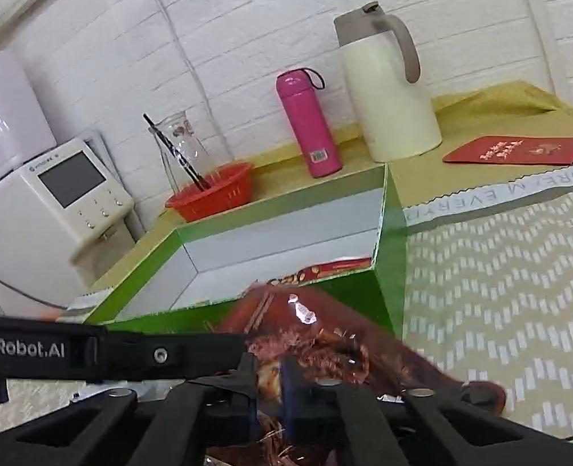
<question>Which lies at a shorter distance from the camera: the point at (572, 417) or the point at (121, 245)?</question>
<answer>the point at (572, 417)</answer>
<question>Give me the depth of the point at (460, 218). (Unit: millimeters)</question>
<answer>Approximately 402 millimetres.</answer>
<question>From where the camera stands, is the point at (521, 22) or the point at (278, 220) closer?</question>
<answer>The point at (278, 220), it seems.</answer>
